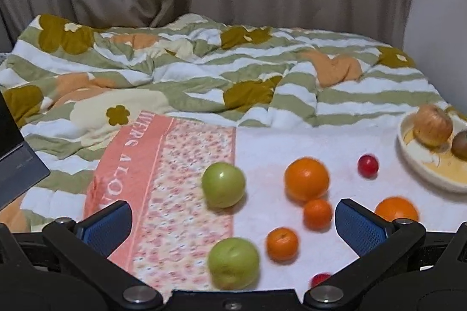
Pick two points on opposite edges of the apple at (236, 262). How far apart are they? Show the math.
Real size ≈ 5.0 cm
Endpoints: (207, 264), (259, 262)
Size in the image = √((259 - 207)² + (264 - 262)²) = 52 px
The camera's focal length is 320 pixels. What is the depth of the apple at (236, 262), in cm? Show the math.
Distance from the camera = focal length × real size / size in the image = 320 × 5.0 / 52 = 30.8 cm
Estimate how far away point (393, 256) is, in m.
0.075
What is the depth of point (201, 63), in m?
1.129
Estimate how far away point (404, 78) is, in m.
1.030
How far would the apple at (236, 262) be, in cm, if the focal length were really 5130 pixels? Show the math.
Distance from the camera = focal length × real size / size in the image = 5130 × 5.0 / 52 = 493.3 cm
